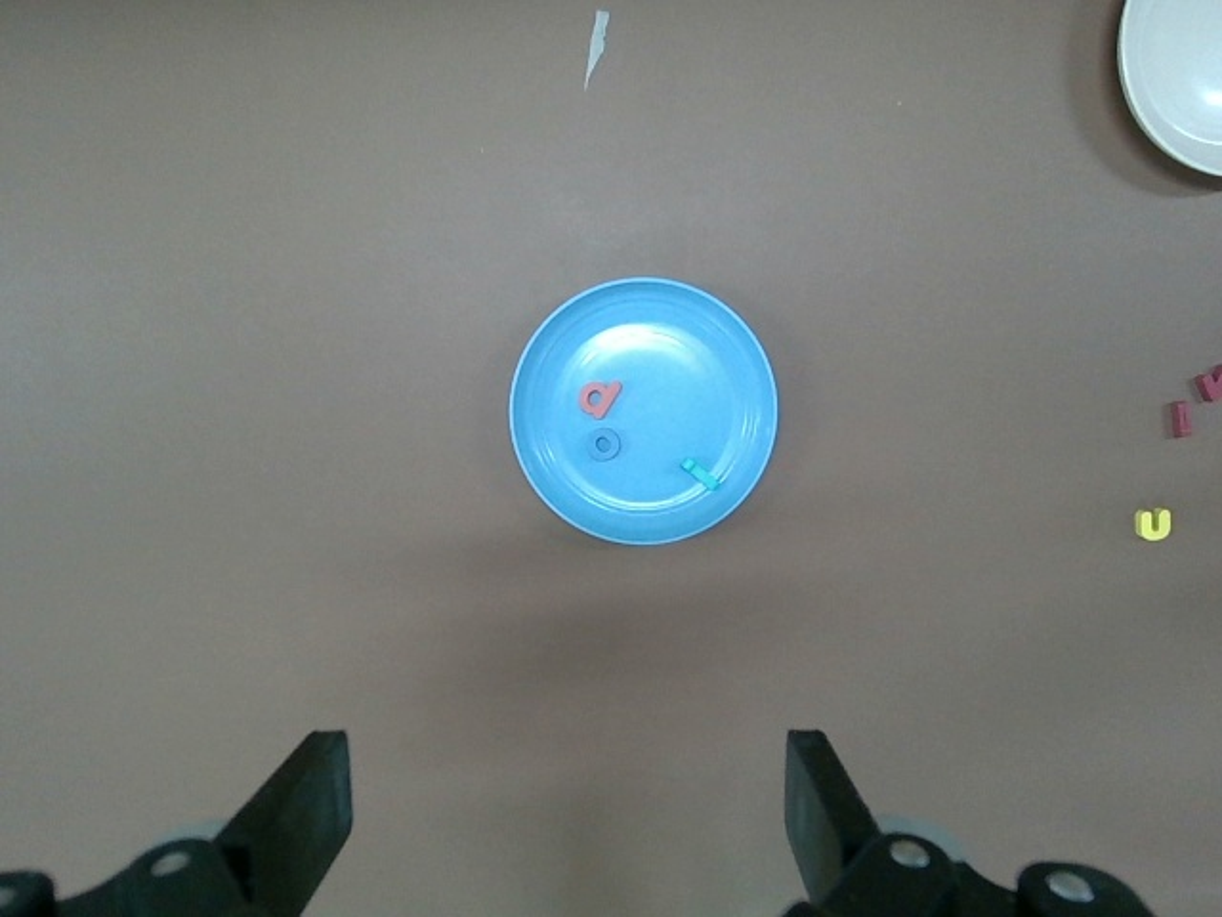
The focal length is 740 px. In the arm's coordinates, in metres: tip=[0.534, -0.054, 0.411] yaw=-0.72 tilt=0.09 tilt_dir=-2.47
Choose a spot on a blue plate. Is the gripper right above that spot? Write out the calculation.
Blue plate: at (642, 396)
Going straight down, the gripper lands at: (612, 454)
Gap right in the picture ≈ 0.024 m
Gap up in the picture ≈ 0.044 m
Picture right, in the arm's axes = (cos(yaw), sin(yaw)) = (cos(-0.72), sin(-0.72)) = (0.752, -0.659)
Picture up, in the arm's axes = (-sin(yaw), cos(yaw)) = (0.659, 0.752)
Move = gap right * picture right + gap up * picture up = 0.024 * (0.752, -0.659) + 0.044 * (0.659, 0.752) = (0.047, 0.017) m
New position = tip + move = (0.534, -0.054) + (0.047, 0.017) = (0.581, -0.037) m
Distance to move = sqrt(0.047^2 + 0.017^2) = 0.050 m
Lined up (within 0.02 m)? 0.050 >= 0.02, so no
